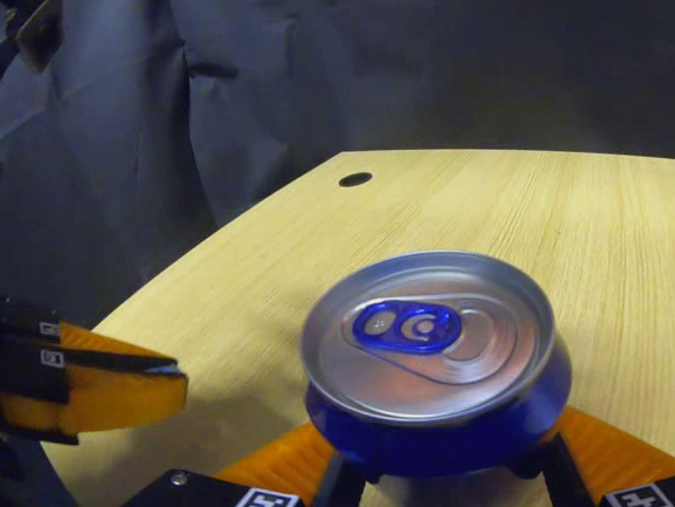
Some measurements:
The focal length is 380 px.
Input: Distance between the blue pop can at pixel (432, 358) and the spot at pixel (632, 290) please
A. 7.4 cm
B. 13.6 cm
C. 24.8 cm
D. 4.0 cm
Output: C
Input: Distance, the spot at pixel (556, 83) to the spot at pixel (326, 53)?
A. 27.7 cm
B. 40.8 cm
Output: B
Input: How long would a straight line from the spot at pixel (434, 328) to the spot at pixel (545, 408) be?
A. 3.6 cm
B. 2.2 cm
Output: A
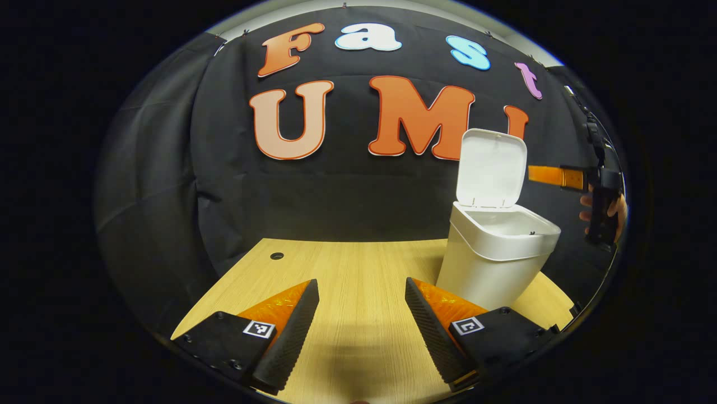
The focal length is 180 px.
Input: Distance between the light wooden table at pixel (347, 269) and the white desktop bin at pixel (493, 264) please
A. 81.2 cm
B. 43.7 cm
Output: B
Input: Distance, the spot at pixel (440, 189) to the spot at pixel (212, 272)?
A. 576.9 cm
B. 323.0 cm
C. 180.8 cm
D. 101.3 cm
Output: D
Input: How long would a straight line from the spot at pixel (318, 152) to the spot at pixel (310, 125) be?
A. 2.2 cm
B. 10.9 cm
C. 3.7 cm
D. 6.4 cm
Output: B
